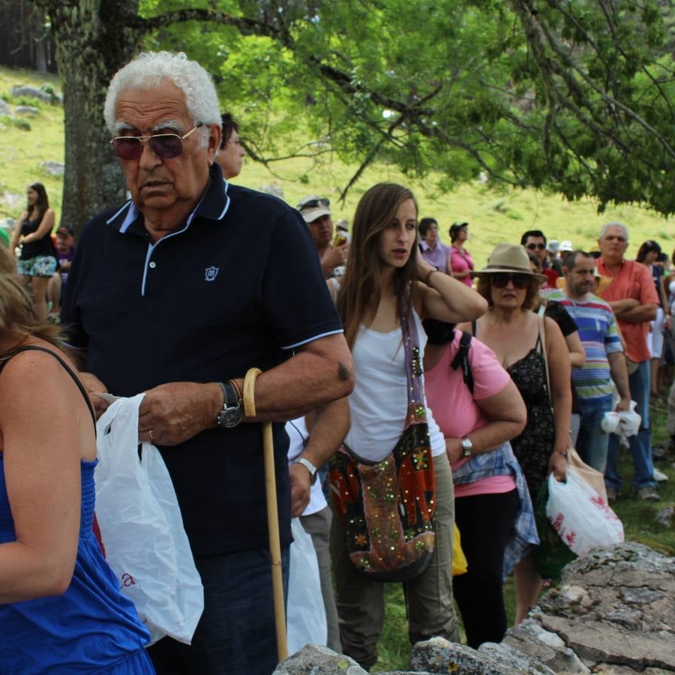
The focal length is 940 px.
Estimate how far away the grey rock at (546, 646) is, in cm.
306.8
